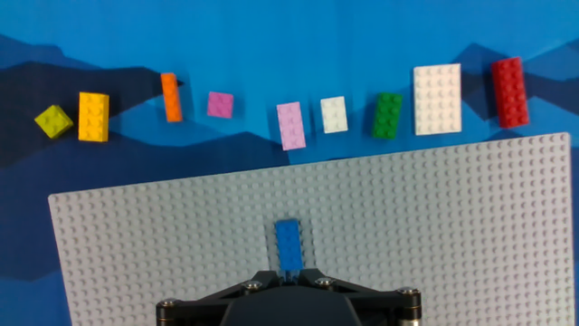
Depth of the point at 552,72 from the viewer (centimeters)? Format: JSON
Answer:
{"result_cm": 30}
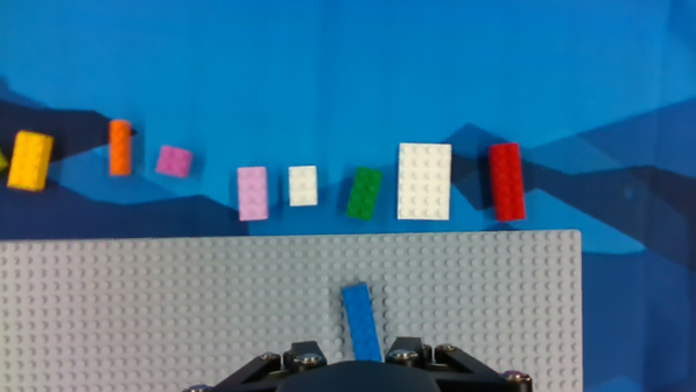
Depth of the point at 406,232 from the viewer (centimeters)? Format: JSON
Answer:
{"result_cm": 34}
